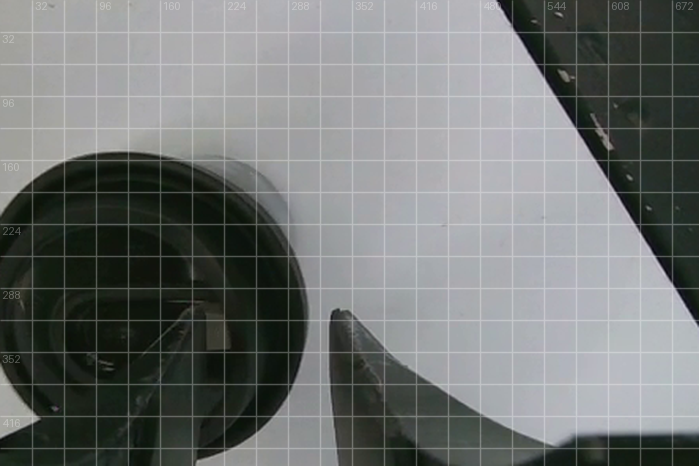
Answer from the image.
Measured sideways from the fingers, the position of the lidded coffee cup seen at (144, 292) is 0.029 m left.
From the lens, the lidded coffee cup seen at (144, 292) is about 0.148 m away.
